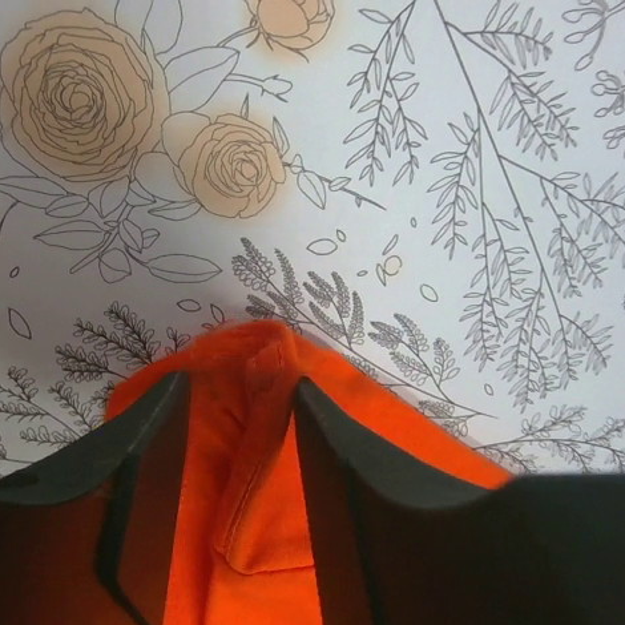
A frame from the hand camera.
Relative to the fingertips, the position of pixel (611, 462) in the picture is lower.
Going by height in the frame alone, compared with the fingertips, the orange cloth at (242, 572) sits lower.
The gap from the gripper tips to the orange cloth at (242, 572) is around 6.3 centimeters.
